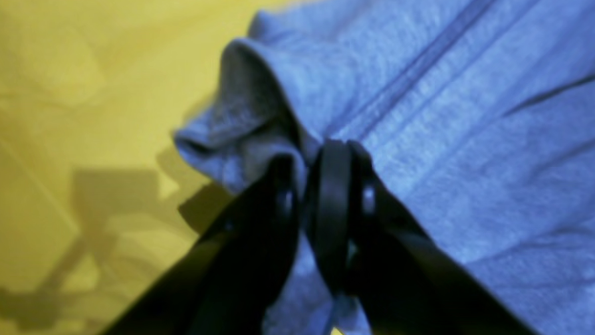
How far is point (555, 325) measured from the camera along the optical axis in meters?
0.229

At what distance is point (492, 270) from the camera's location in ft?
0.769

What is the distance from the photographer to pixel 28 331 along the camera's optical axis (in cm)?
19.3

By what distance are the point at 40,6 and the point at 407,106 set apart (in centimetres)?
22.9

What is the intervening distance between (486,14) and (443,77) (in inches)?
1.98

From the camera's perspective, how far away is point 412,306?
6.9cm

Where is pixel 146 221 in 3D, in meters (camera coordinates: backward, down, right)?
(-0.214, 0.032, -0.088)

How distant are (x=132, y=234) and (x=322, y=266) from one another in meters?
0.153

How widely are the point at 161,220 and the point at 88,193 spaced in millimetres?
44

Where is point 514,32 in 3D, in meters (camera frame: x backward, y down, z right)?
(-0.230, -0.086, 0.139)

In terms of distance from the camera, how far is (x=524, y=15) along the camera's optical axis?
23.4 cm

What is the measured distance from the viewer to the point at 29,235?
0.205 m

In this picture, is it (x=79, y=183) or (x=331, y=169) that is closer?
(x=331, y=169)

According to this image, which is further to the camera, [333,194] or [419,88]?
[419,88]

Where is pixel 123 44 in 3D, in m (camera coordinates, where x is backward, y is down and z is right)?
(-0.235, -0.076, -0.107)

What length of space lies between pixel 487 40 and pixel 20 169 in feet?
0.929

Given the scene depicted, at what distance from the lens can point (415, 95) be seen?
7.78 inches

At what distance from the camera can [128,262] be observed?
0.208 metres

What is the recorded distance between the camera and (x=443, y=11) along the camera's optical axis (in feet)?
0.648

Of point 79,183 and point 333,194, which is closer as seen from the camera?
point 333,194

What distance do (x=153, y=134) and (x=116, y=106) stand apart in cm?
2.7
